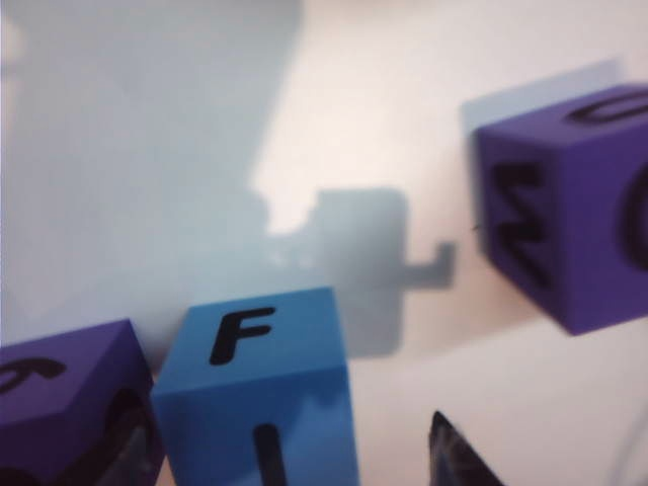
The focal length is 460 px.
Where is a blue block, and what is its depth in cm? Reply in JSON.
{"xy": [253, 397], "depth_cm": 11.7}
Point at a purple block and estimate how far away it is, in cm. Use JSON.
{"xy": [563, 166], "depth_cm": 10.4}
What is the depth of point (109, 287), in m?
0.16
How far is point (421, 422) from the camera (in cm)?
18.8
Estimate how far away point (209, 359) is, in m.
0.13
